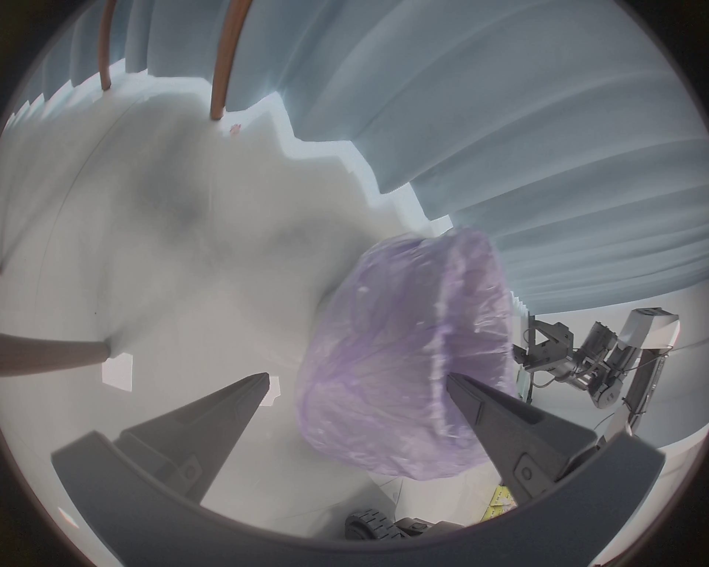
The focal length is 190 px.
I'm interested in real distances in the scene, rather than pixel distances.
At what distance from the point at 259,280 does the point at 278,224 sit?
0.099 meters

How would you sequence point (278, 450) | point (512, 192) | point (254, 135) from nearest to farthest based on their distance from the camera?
point (278, 450) → point (254, 135) → point (512, 192)

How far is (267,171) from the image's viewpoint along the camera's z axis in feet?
0.958

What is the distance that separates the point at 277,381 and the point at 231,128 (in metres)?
0.455

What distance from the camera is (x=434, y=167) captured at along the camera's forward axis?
403 mm

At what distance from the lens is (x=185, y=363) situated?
0.630 ft

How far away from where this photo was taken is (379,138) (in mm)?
328

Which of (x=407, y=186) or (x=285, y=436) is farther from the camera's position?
(x=407, y=186)

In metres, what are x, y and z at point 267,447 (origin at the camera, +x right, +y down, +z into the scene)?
(-0.139, 0.262, 0.230)

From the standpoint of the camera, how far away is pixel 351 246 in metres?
0.383

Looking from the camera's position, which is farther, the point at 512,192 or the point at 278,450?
the point at 512,192

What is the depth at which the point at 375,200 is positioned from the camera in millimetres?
443

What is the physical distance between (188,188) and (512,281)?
1.378 m

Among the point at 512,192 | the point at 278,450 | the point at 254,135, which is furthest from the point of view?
the point at 512,192

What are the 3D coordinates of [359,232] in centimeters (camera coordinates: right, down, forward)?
(1.1, -11.0, 40.0)

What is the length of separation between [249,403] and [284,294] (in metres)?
0.233

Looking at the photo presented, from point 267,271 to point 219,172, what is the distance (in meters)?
0.185

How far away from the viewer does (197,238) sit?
21.9cm

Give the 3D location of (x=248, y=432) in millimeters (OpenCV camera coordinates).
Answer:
(-161, 225, 222)

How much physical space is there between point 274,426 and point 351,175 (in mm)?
519

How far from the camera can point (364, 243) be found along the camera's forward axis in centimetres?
40.5

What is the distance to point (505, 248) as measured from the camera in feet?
1.992

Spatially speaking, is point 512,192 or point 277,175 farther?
point 512,192
